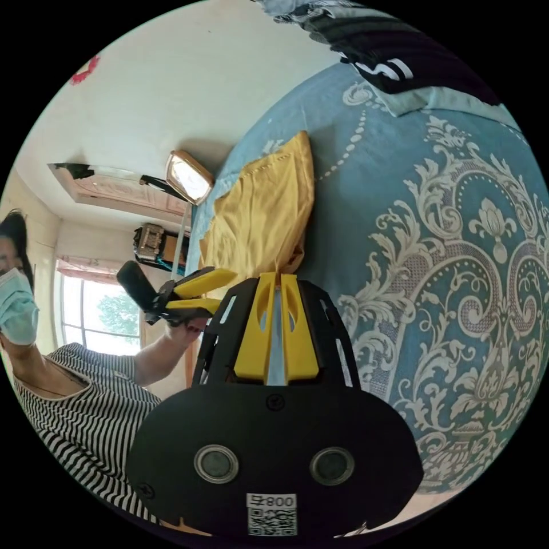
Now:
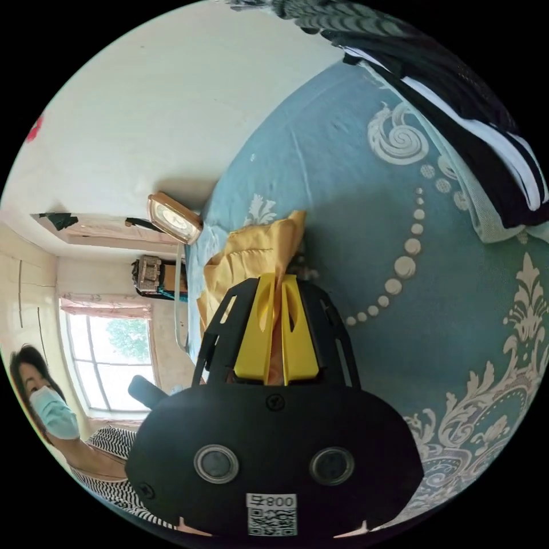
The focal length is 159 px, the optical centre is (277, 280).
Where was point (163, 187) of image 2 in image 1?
[185, 146]
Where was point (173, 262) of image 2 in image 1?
[175, 234]
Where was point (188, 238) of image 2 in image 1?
[198, 199]
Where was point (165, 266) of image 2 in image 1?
[167, 236]
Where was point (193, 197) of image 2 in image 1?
[210, 159]
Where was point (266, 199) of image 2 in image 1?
[277, 140]
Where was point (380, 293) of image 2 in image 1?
[342, 153]
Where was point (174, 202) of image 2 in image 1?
[192, 159]
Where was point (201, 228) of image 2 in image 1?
[212, 185]
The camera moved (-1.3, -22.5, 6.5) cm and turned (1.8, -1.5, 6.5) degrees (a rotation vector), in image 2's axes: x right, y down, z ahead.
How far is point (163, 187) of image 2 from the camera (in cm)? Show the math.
Same point in image 1: (185, 146)
Lens distortion: too large to triangulate
Estimated depth: about 64.1 cm
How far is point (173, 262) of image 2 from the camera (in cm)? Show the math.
Same point in image 1: (175, 234)
Lens distortion: too large to triangulate
Estimated depth: about 243.4 cm
